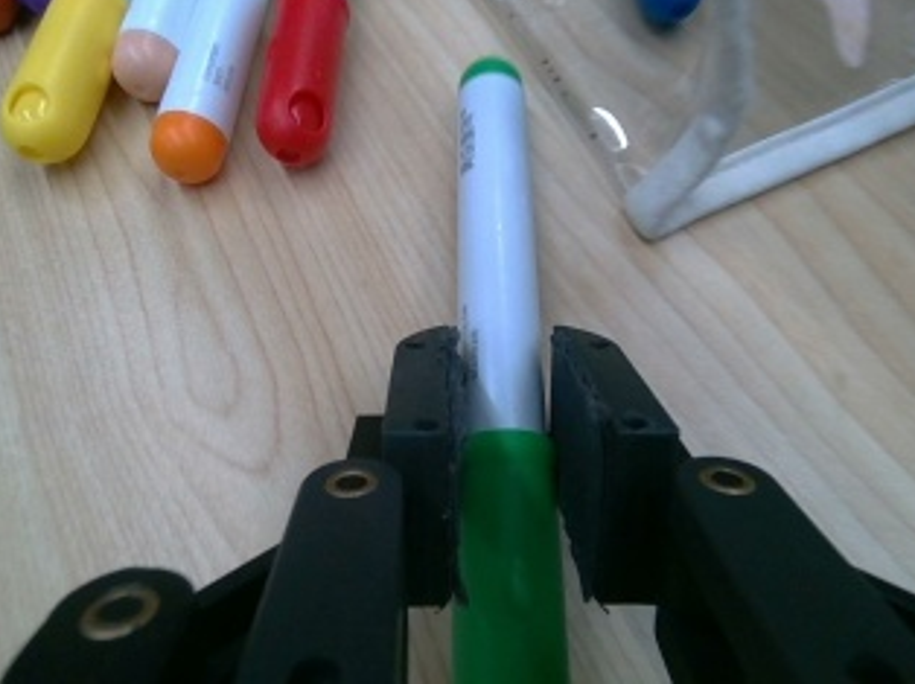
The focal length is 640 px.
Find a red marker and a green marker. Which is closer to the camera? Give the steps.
Red marker: pixel (281, 117), depth ≈ 13.3 cm
Green marker: pixel (508, 635), depth ≈ 7.7 cm
Compare the depths: 7.7 < 13.3
Closer to the camera: green marker
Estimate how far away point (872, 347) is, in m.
0.127
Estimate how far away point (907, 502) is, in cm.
11.4
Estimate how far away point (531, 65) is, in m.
0.159
